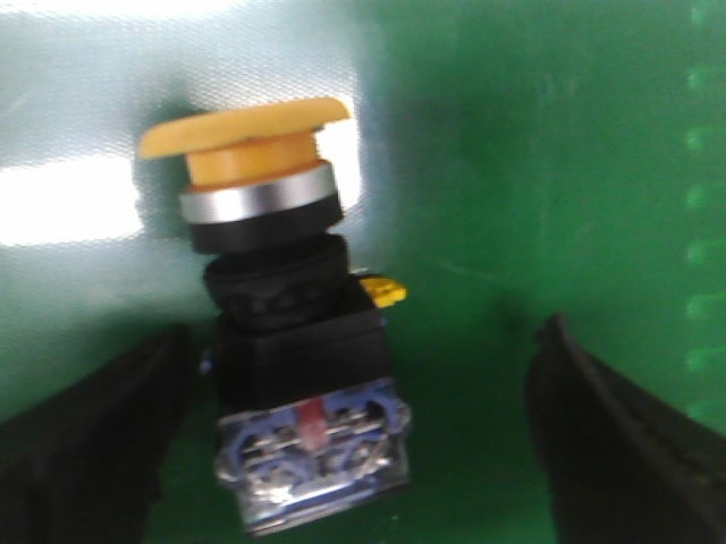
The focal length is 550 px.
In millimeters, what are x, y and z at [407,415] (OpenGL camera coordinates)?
(9, -35, -115)

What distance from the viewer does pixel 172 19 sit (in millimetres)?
120

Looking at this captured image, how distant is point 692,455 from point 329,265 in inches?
2.49

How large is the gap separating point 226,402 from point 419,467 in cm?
6.1

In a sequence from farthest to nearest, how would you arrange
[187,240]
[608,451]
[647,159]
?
[647,159] > [187,240] > [608,451]

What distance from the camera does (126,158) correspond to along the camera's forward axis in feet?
0.398

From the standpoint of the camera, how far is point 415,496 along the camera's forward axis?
145 millimetres

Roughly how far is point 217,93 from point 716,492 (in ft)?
0.370

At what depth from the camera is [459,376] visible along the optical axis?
0.472ft

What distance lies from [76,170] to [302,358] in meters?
0.064

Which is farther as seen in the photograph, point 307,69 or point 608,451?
point 307,69

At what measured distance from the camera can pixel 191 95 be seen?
0.402ft

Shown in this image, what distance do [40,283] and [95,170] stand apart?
27 millimetres

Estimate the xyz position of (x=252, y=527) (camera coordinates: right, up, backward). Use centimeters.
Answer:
(-2.2, -5.5, -10.9)

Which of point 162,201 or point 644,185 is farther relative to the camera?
point 644,185

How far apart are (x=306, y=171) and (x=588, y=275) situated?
86 mm

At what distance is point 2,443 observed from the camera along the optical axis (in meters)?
0.071

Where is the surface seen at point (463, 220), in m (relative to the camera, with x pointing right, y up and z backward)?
(0.025, 0.007, -0.139)

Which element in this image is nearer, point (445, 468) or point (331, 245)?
point (331, 245)

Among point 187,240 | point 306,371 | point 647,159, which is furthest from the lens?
point 647,159

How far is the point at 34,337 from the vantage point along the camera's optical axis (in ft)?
0.401

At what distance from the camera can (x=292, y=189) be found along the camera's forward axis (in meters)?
0.102

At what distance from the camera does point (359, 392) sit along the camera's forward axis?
0.356 ft
